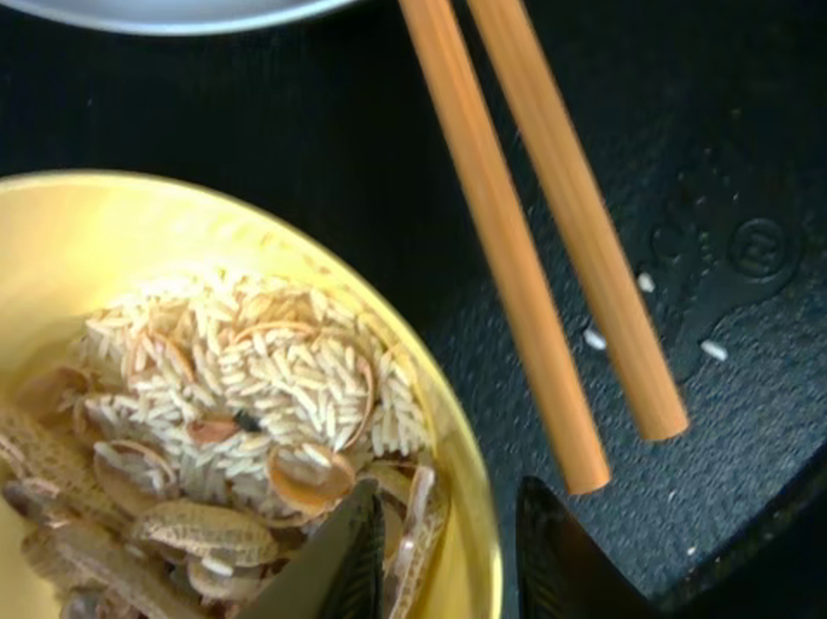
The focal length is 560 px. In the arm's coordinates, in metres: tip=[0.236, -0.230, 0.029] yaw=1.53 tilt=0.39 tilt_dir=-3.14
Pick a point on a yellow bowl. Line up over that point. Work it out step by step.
Yellow bowl: pixel (28, 246)
Going straight down, the gripper lands at: (450, 480)
Error right in the image ≈ -0.080 m
Error up in the image ≈ 0.044 m
Image right, in the arm's axes = (cos(yaw), sin(yaw)) = (cos(1.53), sin(1.53)) = (0.041, 0.999)
Image up, in the arm's axes = (-sin(yaw), cos(yaw)) = (-0.999, 0.041)
Move = error right * image right + error up * image up = -0.080 * (0.041, 0.999) + 0.044 * (-0.999, 0.041) = (-0.047, -0.078) m
New position = tip + move = (0.236, -0.230) + (-0.047, -0.078) = (0.189, -0.308) m
Length of the move = sqrt((-0.047)^2 + (-0.078)^2) = 0.091 m
Lined up before moving (within 0.02 m)? 0.091 >= 0.02, so no
